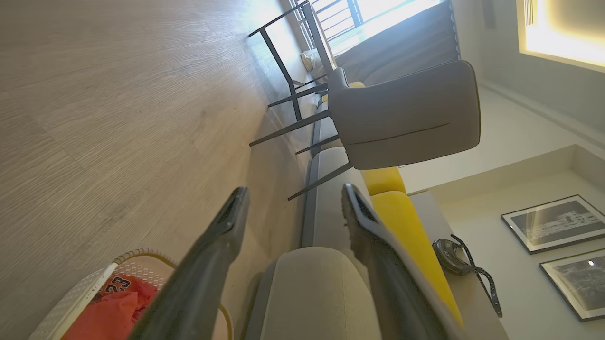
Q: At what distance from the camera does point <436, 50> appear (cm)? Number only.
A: 309.8
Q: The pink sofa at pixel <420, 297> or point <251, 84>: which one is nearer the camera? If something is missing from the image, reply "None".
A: None
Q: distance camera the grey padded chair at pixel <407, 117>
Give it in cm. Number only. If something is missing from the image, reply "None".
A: 92.1
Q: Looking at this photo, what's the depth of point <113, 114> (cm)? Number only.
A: 55.4
